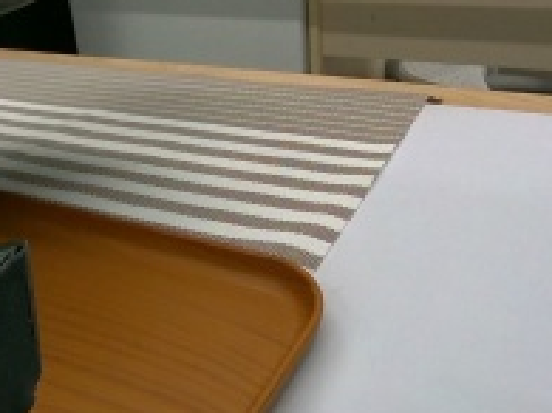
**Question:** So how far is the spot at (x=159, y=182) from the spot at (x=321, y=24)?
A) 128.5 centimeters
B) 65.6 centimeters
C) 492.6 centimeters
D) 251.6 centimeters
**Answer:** A

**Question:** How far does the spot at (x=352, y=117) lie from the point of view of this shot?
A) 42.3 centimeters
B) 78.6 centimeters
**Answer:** A

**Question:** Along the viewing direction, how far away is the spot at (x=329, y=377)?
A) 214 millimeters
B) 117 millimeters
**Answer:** A

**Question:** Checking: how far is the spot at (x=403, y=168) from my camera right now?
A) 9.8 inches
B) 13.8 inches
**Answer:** B

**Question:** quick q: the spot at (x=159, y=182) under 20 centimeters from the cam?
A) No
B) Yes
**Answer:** A

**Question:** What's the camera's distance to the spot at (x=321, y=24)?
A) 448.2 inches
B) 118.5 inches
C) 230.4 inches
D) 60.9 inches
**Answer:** D

